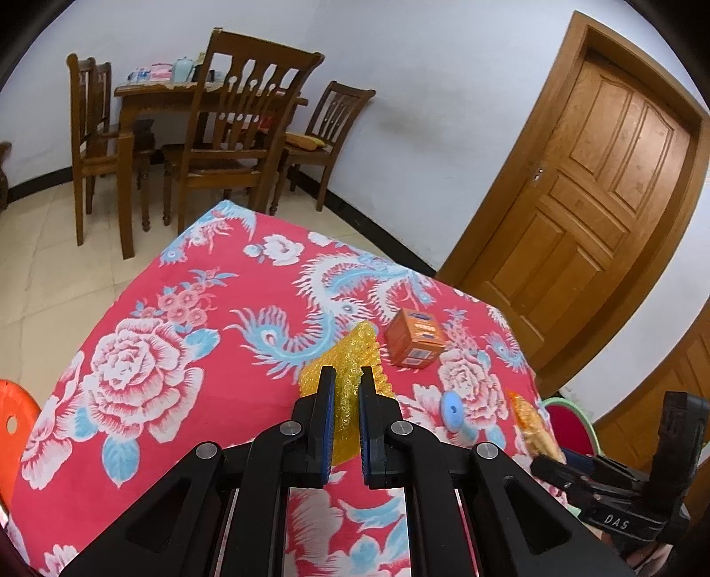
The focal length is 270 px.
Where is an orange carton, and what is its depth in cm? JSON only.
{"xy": [415, 339], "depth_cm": 26.0}
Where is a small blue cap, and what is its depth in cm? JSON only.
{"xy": [452, 407], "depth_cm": 26.6}
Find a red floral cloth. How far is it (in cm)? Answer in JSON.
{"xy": [203, 347], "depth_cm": 21.6}
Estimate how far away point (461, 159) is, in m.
1.207
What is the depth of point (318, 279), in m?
0.347
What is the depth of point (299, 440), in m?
0.072
